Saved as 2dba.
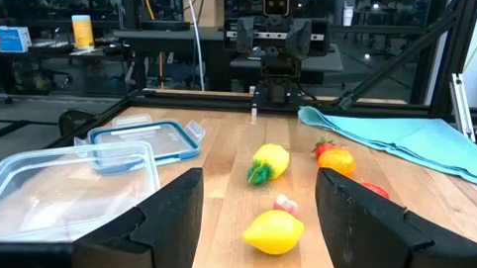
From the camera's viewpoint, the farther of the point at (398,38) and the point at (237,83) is the point at (398,38).
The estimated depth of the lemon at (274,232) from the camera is 317 mm.
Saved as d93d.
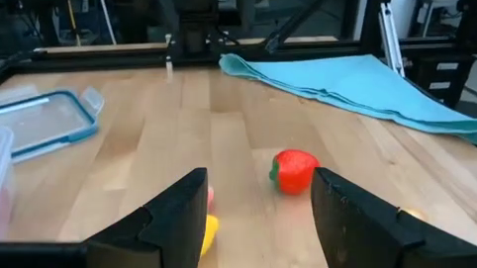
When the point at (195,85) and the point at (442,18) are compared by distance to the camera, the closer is the point at (195,85).
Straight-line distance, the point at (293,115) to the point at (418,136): 165 mm.
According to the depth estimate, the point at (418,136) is 421 mm from the camera.
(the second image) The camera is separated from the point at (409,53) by 689 mm.
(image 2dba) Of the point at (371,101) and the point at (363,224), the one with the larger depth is the point at (371,101).
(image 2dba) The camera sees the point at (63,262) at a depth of 35 mm.
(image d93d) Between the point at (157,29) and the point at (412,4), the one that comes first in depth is the point at (157,29).
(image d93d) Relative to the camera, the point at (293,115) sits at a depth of 471 mm.
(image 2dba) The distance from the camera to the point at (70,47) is 2042 mm.
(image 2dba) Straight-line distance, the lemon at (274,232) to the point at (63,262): 299 mm.
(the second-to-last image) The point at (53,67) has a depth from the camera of 3630 mm.
